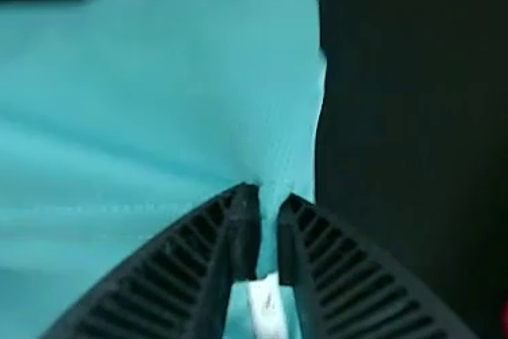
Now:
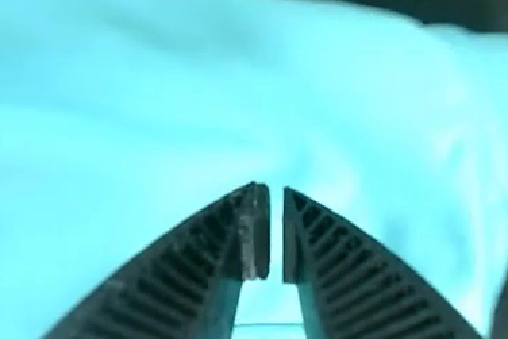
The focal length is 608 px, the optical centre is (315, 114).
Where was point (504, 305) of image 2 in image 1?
out of view
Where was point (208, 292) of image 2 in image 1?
on the gripper
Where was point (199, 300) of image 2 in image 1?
on the gripper
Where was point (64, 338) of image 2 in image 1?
on the gripper
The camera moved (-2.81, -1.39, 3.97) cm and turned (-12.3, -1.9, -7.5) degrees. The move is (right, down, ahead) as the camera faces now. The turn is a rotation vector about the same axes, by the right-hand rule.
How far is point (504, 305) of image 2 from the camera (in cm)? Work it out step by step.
Match in image 1: out of view, so can't triangulate
Depth ≈ 19.9 cm
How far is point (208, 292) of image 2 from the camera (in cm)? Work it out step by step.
Match in image 1: it moves with the camera, so can't triangulate
Depth ≈ 9.9 cm
